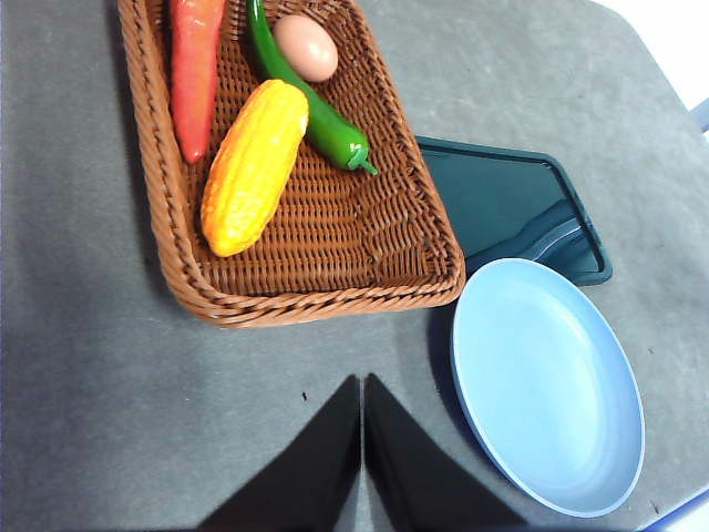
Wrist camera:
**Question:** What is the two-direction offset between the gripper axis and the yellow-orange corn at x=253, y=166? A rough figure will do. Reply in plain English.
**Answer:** To center the yellow-orange corn at x=253, y=166 on the tool axis, the gripper moves 7 cm to the left and 2 cm up.

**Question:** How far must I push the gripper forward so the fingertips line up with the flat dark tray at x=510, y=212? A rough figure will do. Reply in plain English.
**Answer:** For the fingertips to be even with the flat dark tray at x=510, y=212, the arm must advance 39 cm.

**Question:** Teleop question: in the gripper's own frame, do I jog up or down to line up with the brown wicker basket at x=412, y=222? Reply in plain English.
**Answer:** To aim directly at the brown wicker basket at x=412, y=222, the end effector must shift, in its own frame, down.

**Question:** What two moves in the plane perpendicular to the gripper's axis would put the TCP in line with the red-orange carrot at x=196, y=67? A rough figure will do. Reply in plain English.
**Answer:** The in-plane displacement from the gripper axis to the red-orange carrot at x=196, y=67 amounts to 11 cm to the left and 8 cm up.

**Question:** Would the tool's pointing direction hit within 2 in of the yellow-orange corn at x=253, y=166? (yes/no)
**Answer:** No

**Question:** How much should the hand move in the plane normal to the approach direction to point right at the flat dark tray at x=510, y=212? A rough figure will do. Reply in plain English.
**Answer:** To line the gripper up with the flat dark tray at x=510, y=212 in its own frame, it should move 15 cm to the right and 6 cm down.

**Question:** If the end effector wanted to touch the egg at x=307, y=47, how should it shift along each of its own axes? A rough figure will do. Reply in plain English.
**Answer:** The hand-frame displacement from the fingertips to the egg at x=307, y=47 is 5 cm to the left, 9 cm up and 33 cm forward.

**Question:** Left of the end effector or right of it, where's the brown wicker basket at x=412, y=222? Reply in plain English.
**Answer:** Relative to the gripper, the brown wicker basket at x=412, y=222 is on the right.

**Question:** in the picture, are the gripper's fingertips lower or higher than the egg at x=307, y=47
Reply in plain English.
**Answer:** The gripper's fingertips are lower in the picture.

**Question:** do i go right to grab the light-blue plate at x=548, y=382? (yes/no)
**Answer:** Yes

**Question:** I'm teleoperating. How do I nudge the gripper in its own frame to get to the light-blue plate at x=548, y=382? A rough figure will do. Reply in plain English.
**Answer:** The TCP reaches the light-blue plate at x=548, y=382 after a tool-frame translation of 16 cm to the right, 17 cm down and 26 cm forward.

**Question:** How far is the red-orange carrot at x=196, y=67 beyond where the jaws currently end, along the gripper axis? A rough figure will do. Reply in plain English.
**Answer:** The along-axis distance from the fingertips to the red-orange carrot at x=196, y=67 works out to 25 cm.

